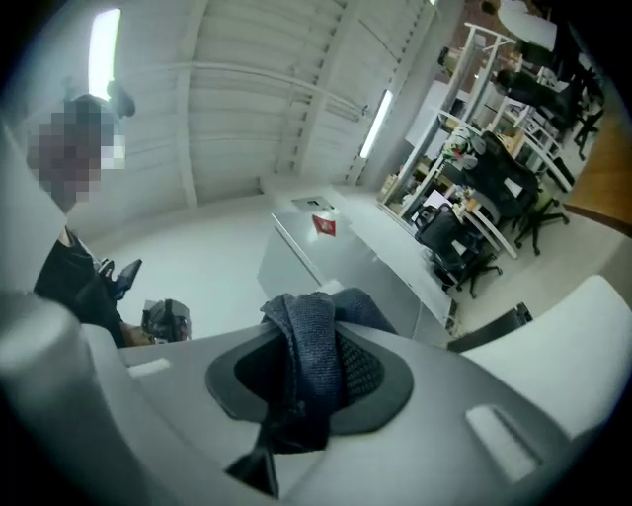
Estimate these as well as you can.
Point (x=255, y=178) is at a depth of 1603 millimeters.
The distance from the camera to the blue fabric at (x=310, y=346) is 83 millimeters.
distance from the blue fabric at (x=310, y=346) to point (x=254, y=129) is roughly 1801 millimeters
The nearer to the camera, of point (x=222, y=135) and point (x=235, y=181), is point (x=222, y=135).
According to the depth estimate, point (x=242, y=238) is 1244 millimeters from the camera.
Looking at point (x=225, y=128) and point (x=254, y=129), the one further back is point (x=254, y=129).
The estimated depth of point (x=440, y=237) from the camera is 1137 millimeters.
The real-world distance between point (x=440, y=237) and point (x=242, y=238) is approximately 1816 millimeters.
